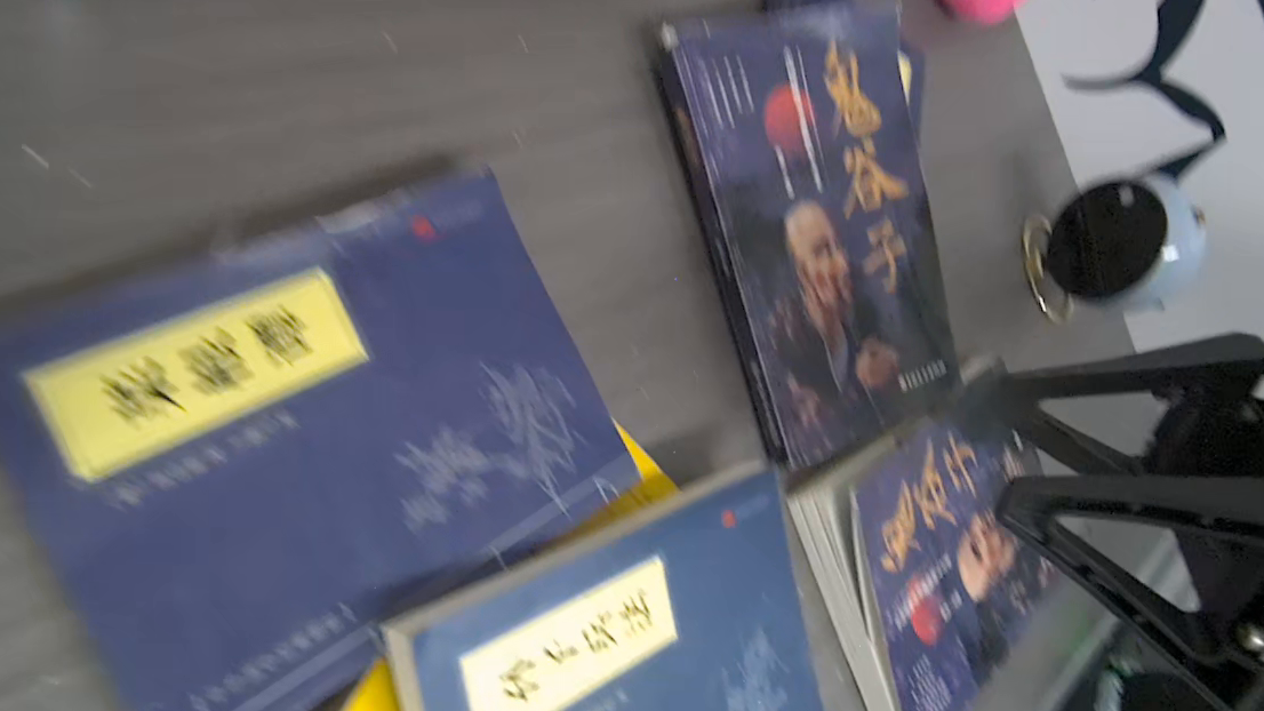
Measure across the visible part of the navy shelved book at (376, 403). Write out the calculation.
Physical span: about 18.3 cm
Edges: (58, 572), (554, 309)
Span in pixels = sqrt((554 - 58)^2 + (572 - 309)^2) = 561 px
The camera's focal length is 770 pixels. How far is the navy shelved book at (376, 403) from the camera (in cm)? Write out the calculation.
Depth = focal length * physical span / span in pixels = 770 * 18.3 / 561 = 25.1 cm
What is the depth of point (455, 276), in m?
0.290
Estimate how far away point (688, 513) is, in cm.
31.0
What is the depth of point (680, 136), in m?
0.394
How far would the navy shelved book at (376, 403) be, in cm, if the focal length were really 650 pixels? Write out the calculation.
Depth = focal length * physical span / span in pixels = 650 * 18.3 / 561 = 21.2 cm
